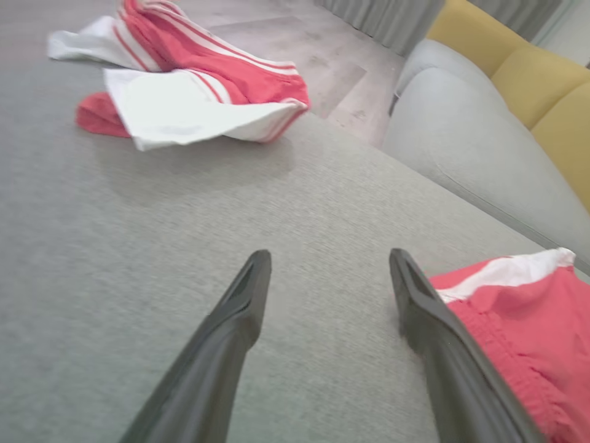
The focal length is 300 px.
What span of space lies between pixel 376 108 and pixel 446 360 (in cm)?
180.3

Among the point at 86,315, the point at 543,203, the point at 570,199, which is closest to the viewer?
the point at 86,315

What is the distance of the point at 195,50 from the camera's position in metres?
0.32

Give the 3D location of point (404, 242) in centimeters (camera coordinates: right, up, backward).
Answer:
(9.8, -1.8, -25.9)

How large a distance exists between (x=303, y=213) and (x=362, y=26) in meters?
3.70

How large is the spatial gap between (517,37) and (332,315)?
2.97 meters

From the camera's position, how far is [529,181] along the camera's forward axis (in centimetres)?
60.8

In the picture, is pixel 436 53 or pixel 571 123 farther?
pixel 436 53

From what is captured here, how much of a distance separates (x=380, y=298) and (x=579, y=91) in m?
1.61

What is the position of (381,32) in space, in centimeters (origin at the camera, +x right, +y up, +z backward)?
(92.4, 202.6, -317.2)

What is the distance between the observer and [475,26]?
7.030 ft

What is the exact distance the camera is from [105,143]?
0.23 metres

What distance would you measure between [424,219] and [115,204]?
264 millimetres

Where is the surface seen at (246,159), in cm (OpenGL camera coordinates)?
(-4.0, 5.3, -26.6)

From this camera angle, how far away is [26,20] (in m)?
1.02

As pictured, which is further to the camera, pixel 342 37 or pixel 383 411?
pixel 342 37

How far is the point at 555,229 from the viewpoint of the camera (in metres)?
0.54

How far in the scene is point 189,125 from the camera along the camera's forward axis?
210mm

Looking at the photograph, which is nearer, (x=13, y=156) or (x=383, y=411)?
(x=383, y=411)

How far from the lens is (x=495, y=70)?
7.249ft

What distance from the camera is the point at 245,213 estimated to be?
0.728 feet

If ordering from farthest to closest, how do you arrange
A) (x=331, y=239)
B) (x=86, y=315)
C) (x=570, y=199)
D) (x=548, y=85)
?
(x=548, y=85) > (x=570, y=199) > (x=331, y=239) > (x=86, y=315)

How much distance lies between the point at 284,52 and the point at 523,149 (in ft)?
4.50
